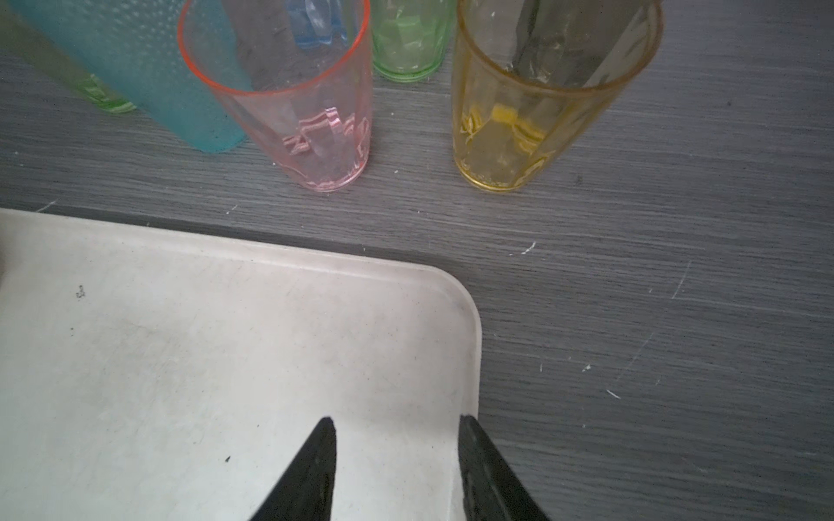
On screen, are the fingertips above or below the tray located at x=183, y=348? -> below
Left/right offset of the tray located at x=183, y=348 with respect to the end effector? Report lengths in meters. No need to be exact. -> left by 0.14 meters
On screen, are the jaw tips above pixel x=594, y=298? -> no
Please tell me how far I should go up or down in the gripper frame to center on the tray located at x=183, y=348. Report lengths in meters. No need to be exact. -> down by 0.04 meters
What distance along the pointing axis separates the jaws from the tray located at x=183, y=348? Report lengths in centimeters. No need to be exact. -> 7 centimeters
